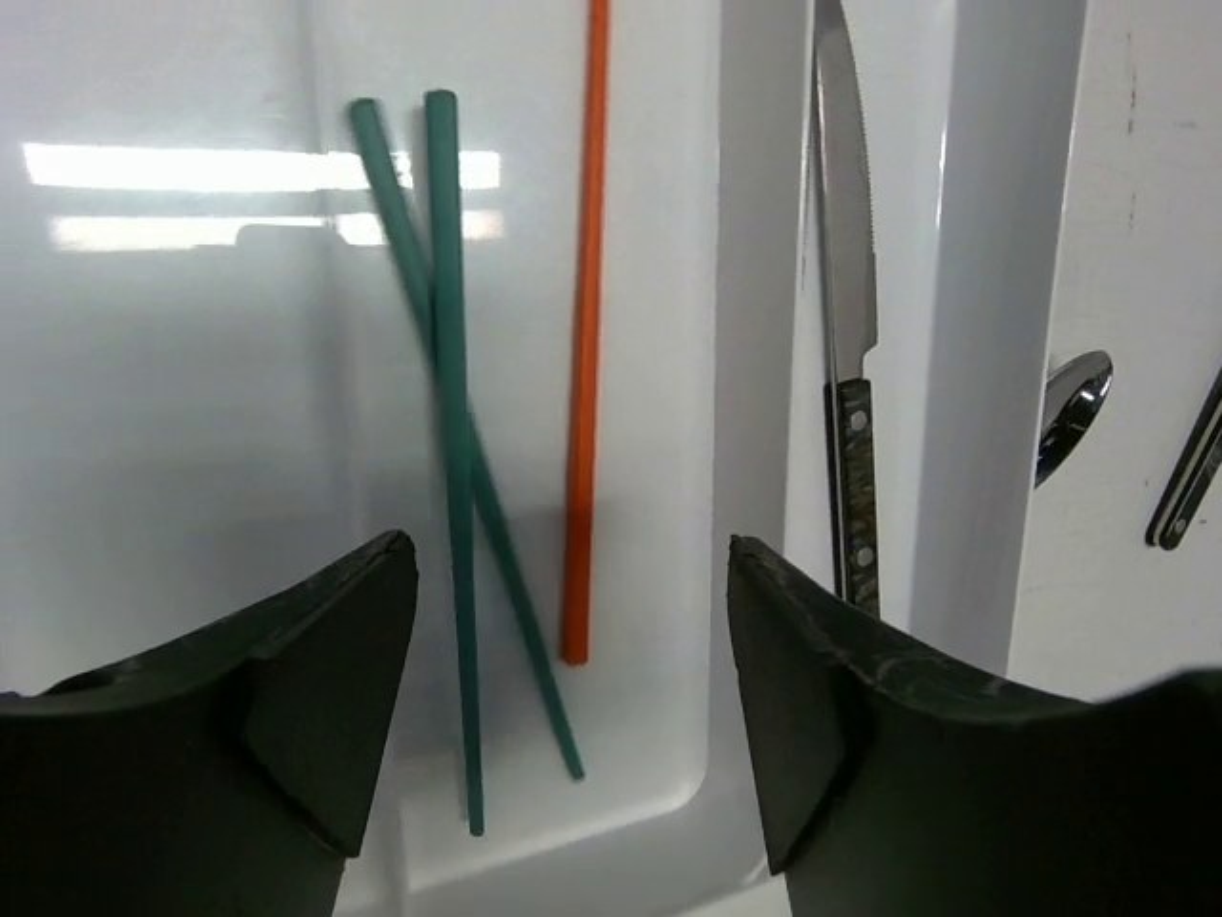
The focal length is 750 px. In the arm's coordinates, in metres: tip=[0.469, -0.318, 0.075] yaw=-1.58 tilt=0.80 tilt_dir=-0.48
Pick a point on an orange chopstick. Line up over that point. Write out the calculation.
Orange chopstick: at (583, 421)
Going straight down, the gripper lands at: (499, 500)
Error right in the picture ≈ 0.022 m
Error up in the picture ≈ 0.019 m
Picture right, in the arm's axes = (cos(yaw), sin(yaw)) = (cos(-1.58), sin(-1.58)) = (-0.009, -1.000)
Picture up, in the arm's axes = (-sin(yaw), cos(yaw)) = (1.000, -0.009)
Move = error right · picture right + error up · picture up = 0.022 · (-0.009, -1.000) + 0.019 · (1.000, -0.009) = (0.019, -0.022) m
Goal = tip + move = (0.469, -0.318) + (0.019, -0.022) = (0.488, -0.340) m
Length of the move = √(0.019² + (-0.022)²) = 0.029 m
Lined up already (within 0.02 m)? 0.029 ≥ 0.02, so no
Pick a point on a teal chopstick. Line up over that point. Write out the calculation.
Teal chopstick: at (440, 104)
Going straight down, the gripper lands at: (499, 500)
Error right in the picture ≈ -0.014 m
Error up in the picture ≈ 0.092 m
Picture right, in the arm's axes = (cos(yaw), sin(yaw)) = (cos(-1.58), sin(-1.58)) = (-0.009, -1.000)
Picture up, in the arm's axes = (-sin(yaw), cos(yaw)) = (1.000, -0.009)
Move = error right · picture right + error up · picture up = -0.014 · (-0.009, -1.000) + 0.092 · (1.000, -0.009) = (0.092, 0.013) m
Goal = tip + move = (0.469, -0.318) + (0.092, 0.013) = (0.561, -0.305) m
Length of the move = √(0.092² + 0.013²) = 0.093 m
Lined up already (within 0.02 m)? 0.093 ≥ 0.02, so no
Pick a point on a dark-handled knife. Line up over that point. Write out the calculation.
Dark-handled knife: at (837, 167)
Going straight down, the gripper lands at: (499, 500)
Error right in the picture ≈ 0.098 m
Error up in the picture ≈ 0.088 m
Picture right, in the arm's axes = (cos(yaw), sin(yaw)) = (cos(-1.58), sin(-1.58)) = (-0.009, -1.000)
Picture up, in the arm's axes = (-sin(yaw), cos(yaw)) = (1.000, -0.009)
Move = error right · picture right + error up · picture up = 0.098 · (-0.009, -1.000) + 0.088 · (1.000, -0.009) = (0.087, -0.099) m
Goal = tip + move = (0.469, -0.318) + (0.087, -0.099) = (0.556, -0.417) m
Length of the move = √(0.087² + (-0.099)²) = 0.132 m
Lined up already (within 0.02 m)? 0.132 ≥ 0.02, so no
